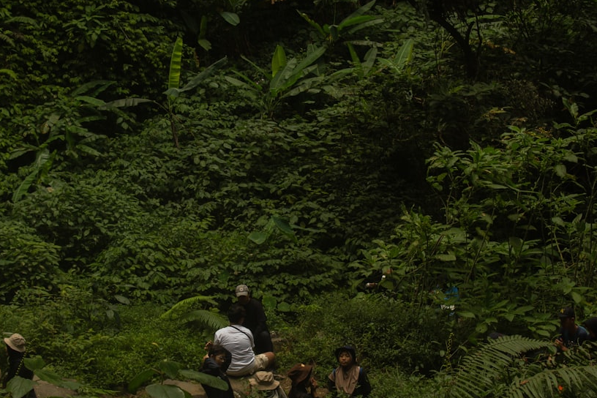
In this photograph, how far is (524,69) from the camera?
443 inches

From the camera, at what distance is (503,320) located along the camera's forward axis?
784 centimetres

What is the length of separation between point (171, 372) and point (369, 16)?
1274 centimetres

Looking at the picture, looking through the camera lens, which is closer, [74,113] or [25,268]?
[25,268]

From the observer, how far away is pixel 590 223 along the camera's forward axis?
322 inches

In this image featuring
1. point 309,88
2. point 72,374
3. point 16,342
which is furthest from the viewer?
point 309,88

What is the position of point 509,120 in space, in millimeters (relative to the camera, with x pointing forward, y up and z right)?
(10390, 1122, 3013)

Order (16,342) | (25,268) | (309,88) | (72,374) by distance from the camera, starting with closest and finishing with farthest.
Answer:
1. (16,342)
2. (72,374)
3. (25,268)
4. (309,88)

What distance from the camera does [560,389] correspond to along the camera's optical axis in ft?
18.1

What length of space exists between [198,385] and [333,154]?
17.5 feet

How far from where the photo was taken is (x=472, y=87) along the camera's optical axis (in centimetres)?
1037

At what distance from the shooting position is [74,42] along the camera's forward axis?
13345 mm

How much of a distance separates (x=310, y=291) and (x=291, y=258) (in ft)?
1.83

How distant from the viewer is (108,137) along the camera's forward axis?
1326 cm

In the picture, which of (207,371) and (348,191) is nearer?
(207,371)

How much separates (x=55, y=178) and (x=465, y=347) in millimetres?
7089

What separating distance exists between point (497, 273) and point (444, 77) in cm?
380

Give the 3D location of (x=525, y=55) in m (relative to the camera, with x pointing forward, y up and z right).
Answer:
(11.58, 2.28, 3.60)

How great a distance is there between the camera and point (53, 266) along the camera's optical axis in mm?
9312

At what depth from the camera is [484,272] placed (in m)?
8.28

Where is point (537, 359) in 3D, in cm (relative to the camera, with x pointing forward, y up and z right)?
(624, -139, 206)

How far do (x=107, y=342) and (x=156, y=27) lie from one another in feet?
26.3

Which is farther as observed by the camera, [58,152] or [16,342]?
[58,152]
